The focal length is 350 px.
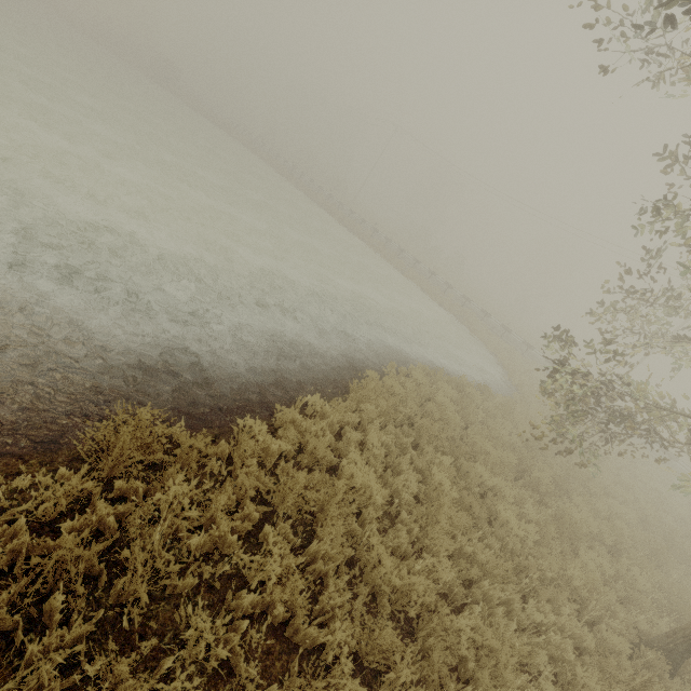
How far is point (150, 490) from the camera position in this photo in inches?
157

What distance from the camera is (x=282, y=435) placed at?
225 inches

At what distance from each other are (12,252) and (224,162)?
81.7ft

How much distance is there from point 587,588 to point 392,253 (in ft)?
88.6

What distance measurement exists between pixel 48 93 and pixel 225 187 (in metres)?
8.95

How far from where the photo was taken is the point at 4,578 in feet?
9.23

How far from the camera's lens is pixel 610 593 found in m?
6.92

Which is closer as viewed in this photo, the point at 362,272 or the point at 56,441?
the point at 56,441

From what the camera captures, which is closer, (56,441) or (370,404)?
(56,441)

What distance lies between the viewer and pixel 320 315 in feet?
38.4

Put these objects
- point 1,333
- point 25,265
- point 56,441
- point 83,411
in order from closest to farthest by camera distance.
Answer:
point 56,441
point 83,411
point 1,333
point 25,265

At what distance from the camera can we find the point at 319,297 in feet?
43.5

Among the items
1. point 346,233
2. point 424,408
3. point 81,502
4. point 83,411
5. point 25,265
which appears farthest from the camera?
point 346,233

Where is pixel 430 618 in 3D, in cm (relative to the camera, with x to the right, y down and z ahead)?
(108, 347, 439)

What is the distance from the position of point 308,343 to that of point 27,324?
571 cm

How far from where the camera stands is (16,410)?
4078 mm

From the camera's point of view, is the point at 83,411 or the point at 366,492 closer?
the point at 83,411

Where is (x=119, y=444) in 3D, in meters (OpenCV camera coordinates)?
(-2.45, 1.07, 3.74)

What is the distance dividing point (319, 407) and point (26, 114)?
17.0m
